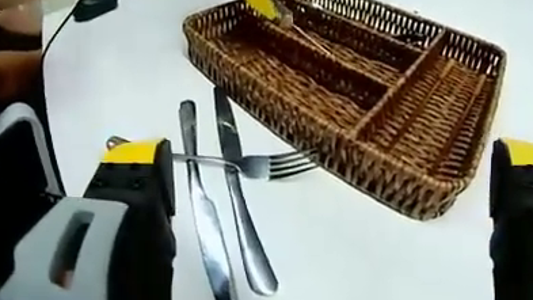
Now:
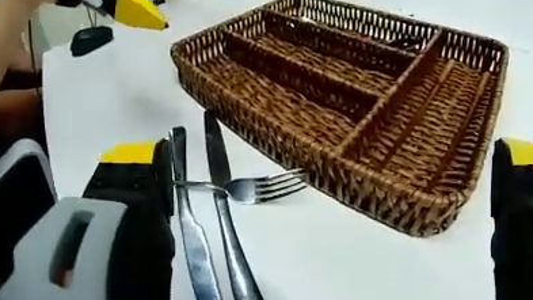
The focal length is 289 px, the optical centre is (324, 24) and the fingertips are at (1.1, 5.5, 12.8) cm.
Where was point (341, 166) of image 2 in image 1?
[354, 148]
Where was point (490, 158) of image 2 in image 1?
[488, 155]
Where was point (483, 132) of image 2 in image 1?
[480, 128]
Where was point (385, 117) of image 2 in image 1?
[392, 106]
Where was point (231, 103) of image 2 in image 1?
[246, 81]
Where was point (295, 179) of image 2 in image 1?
[305, 159]
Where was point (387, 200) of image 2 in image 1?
[394, 182]
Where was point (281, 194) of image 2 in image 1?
[291, 172]
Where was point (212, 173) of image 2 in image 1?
[223, 148]
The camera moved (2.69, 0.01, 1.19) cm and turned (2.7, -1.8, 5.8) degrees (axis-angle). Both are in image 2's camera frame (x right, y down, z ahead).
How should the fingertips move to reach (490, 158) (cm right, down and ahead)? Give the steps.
Match in image 1: (488, 155)
Lens distortion: too large to triangulate
Depth: about 22.2 cm
Right of the camera: about 15.9 cm
Down from the camera: about 12.8 cm
Offset = (right, down, depth) - fingertips = (15.9, 12.8, 22.2) - (1.1, 5.5, 12.8) = (14.8, 7.3, 9.4) cm
Between the fingers? no
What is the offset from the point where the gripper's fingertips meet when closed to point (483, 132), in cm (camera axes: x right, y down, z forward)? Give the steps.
Match in image 1: (480, 128)
Lens distortion: too large to triangulate
Depth: about 20.5 cm
Right of the camera: about 13.4 cm
Down from the camera: about 9.1 cm
Offset = (right, down, depth) - fingertips = (13.4, 9.1, 20.5) - (1.1, 5.5, 12.8) = (12.3, 3.6, 7.7) cm
Between the fingers? no
